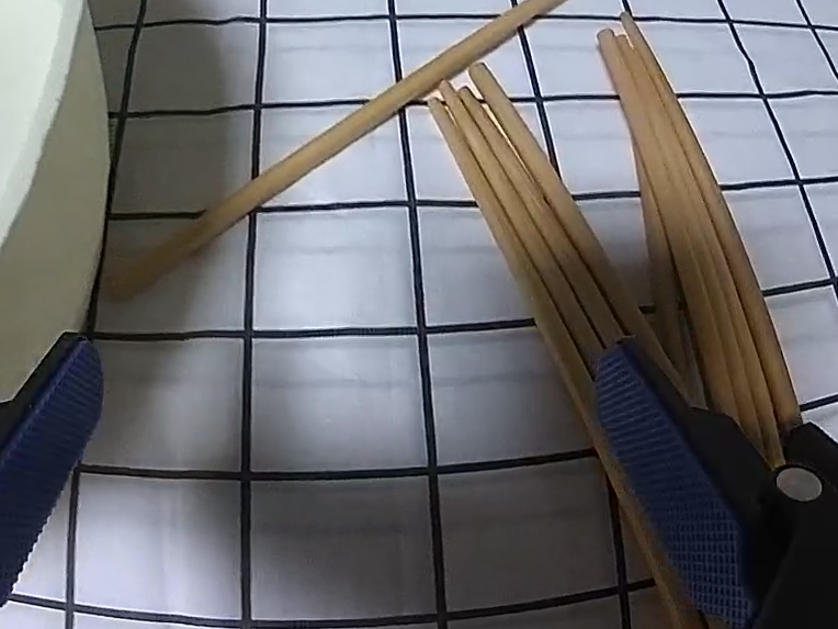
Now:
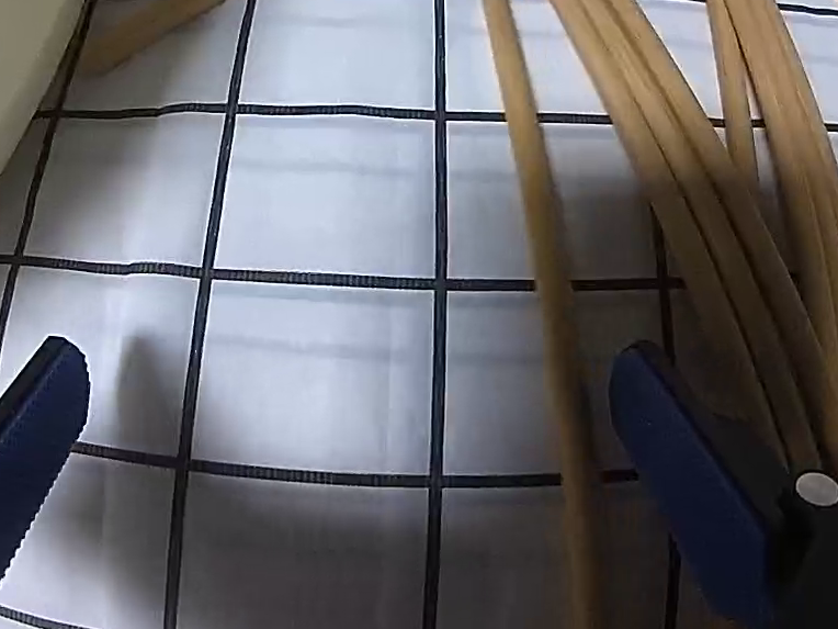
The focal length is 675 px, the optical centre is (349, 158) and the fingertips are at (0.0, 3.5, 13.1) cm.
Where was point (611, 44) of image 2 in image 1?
[556, 249]
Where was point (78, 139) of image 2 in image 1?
[115, 360]
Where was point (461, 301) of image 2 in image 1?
[451, 480]
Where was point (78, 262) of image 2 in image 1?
[133, 469]
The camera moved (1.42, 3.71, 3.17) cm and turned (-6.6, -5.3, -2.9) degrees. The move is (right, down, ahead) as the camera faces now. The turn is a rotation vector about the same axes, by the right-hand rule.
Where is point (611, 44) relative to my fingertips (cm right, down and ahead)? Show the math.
Same point in image 1: (556, 249)
Lens distortion: too large to triangulate
Depth by eye ~ 15.0 cm
Right of the camera ~ 6.2 cm
Down from the camera ~ -2.7 cm
From the fingertips = (right, down, depth) - fingertips = (6.2, -2.7, 15.0) - (0.0, 3.5, 13.1) = (6.2, -6.2, 1.9) cm
Would closing now pinch that exact spot? no
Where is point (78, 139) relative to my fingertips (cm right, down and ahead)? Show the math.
Same point in image 1: (115, 360)
Lens distortion: too large to triangulate
Depth by eye ~ 15.3 cm
Right of the camera ~ -6.5 cm
Down from the camera ~ -0.4 cm
From the fingertips = (right, down, depth) - fingertips = (-6.5, -0.4, 15.3) - (0.0, 3.5, 13.1) = (-6.5, -3.9, 2.2) cm
Would closing now pinch that exact spot? no
